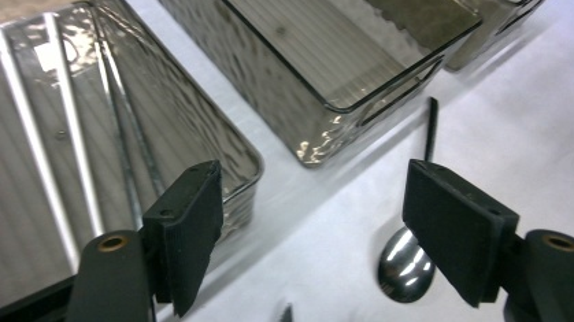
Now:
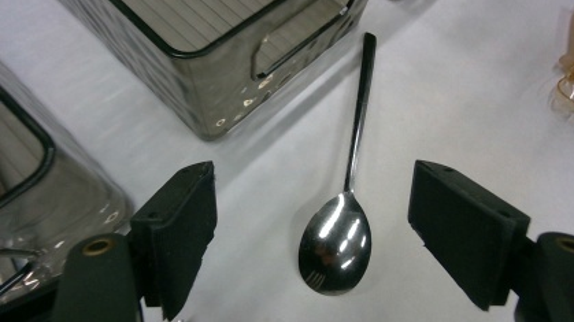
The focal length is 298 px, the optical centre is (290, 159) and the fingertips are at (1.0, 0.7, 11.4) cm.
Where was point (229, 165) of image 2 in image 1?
[324, 189]
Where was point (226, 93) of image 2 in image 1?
[337, 135]
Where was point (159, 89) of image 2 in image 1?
[281, 125]
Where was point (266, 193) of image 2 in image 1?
[351, 215]
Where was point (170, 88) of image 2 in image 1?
[300, 127]
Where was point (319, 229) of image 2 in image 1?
[394, 249]
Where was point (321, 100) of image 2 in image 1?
[394, 147]
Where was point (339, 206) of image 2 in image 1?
[406, 234]
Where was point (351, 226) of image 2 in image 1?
[417, 252]
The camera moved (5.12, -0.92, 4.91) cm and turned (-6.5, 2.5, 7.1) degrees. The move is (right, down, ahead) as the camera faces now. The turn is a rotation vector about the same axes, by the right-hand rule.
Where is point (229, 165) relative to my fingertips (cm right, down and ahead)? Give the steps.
Same point in image 1: (324, 189)
Lens distortion: small
Without the rotation = (324, 189) rotated by (6.5, -2.5, -7.1) degrees = (312, 152)
Disparity in x = 312 - 229 = 83 px
Pixels from centre = 312 - 290 = 22 px
Depth = (focal length · move right - pixels from centre · move ahead) / disparity = (298 · 5.12 - 22 · 4.91) / 83 = (1525.76 - 108.02) / 83 = 1417.74 / 83 = 17.1 cm
Right of the camera = (x - centre x) · depth / focal length = (229 - 290) · 17.1 / 298 = -3.5 cm
Down from the camera = (y - centre y) · depth / focal length = (165 - 159) · 17.1 / 298 = 0.3 cm
Offset = (right, down, depth) - fingertips = (-3.5, 0.3, 17.1) - (1.0, 0.7, 11.4) = (-4.5, -0.4, 5.7) cm
Would the fingertips close on that exact spot? no
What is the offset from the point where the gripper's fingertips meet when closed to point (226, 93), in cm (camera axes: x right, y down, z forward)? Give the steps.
Same point in image 1: (337, 135)
Lens distortion: small
Without the rotation = (337, 135) rotated by (6.5, -2.5, -7.1) degrees = (319, 96)
Disparity in x = 319 - 226 = 93 px
Pixels from centre = 319 - 290 = 29 px
Depth = (focal length · move right - pixels from centre · move ahead) / disparity = (298 · 5.12 - 29 · 4.91) / 93 = (1525.76 - 142.39) / 93 = 1383.37 / 93 = 14.9 cm
Right of the camera = (x - centre x) · depth / focal length = (226 - 290) · 14.9 / 298 = -3.2 cm
Down from the camera = (y - centre y) · depth / focal length = (93 - 159) · 14.9 / 298 = -3.3 cm
Offset = (right, down, depth) - fingertips = (-3.2, -3.3, 14.9) - (1.0, 0.7, 11.4) = (-4.2, -4.0, 3.5) cm
Would the fingertips close on that exact spot? no
